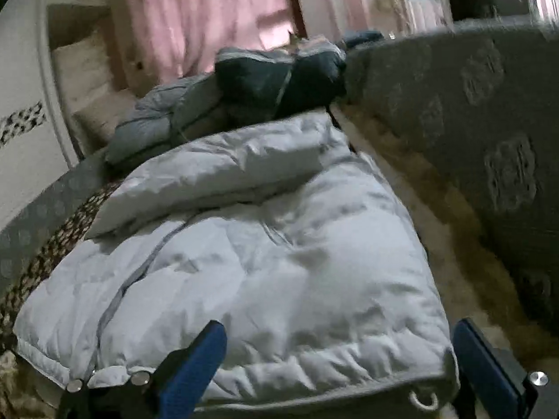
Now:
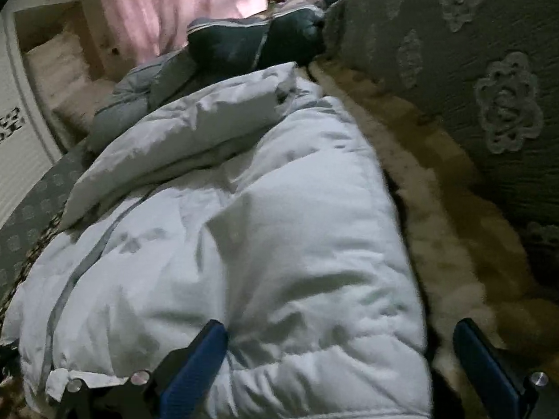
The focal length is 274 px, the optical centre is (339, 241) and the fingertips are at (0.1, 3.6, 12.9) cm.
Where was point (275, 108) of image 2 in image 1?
[318, 159]
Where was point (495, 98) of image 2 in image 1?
[501, 168]
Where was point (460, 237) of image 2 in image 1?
[468, 279]
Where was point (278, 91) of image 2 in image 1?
[321, 145]
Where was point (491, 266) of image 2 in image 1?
[490, 300]
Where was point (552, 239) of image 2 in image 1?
[537, 282]
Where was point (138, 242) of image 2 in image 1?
[195, 263]
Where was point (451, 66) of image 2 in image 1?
[468, 136]
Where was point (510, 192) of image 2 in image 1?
[507, 245]
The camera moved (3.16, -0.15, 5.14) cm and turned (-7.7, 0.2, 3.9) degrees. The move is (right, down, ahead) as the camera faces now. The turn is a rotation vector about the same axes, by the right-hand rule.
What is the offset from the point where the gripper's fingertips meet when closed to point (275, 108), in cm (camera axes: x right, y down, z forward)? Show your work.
Match in image 1: (318, 159)
Lens distortion: too large to triangulate
Estimated depth ≈ 25.9 cm
Right of the camera ≈ -6.7 cm
Down from the camera ≈ -14.0 cm
From the fingertips = (right, down, depth) − fingertips = (-6.7, -14.0, 25.9) − (0.1, 3.6, 12.9) = (-6.8, -17.6, 13.0) cm
Between the fingers? no
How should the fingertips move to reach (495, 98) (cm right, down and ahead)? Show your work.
Match in image 1: (501, 168)
Lens distortion: too large to triangulate
Estimated depth ≈ 16.6 cm
Right of the camera ≈ 12.1 cm
Down from the camera ≈ -11.1 cm
From the fingertips = (right, down, depth) − fingertips = (12.1, -11.1, 16.6) − (0.1, 3.6, 12.9) = (12.0, -14.7, 3.7) cm
Between the fingers? no
